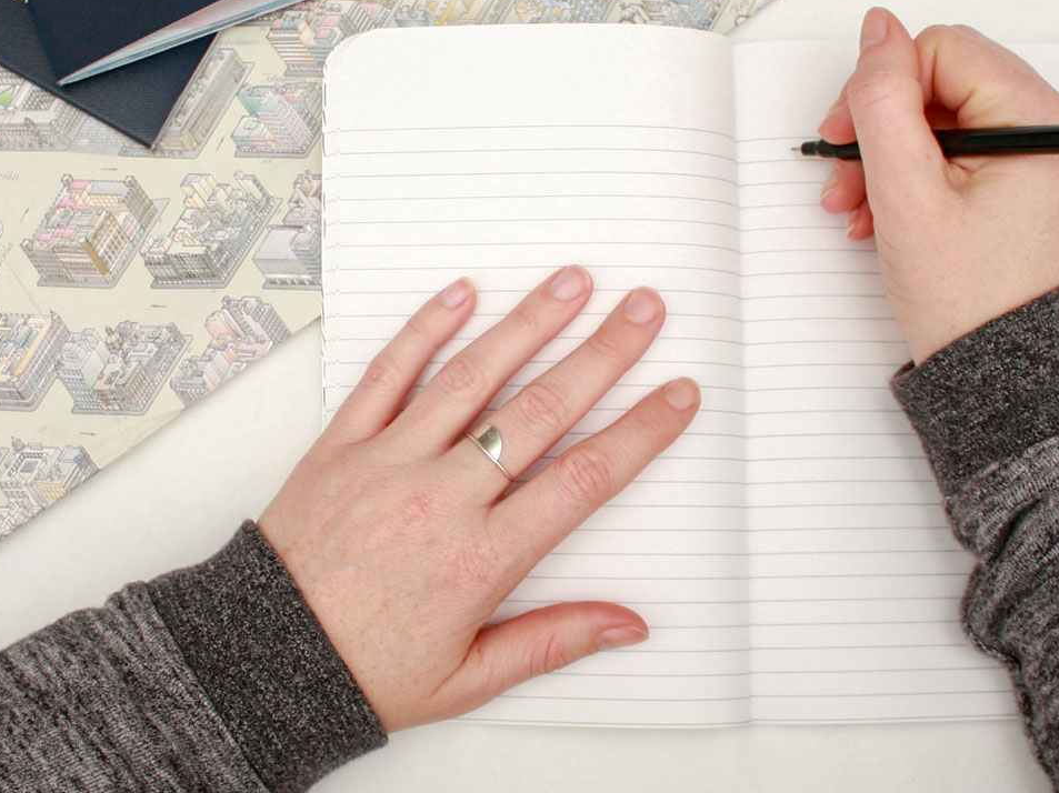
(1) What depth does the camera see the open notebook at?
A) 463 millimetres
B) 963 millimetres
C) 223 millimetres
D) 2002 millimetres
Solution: A
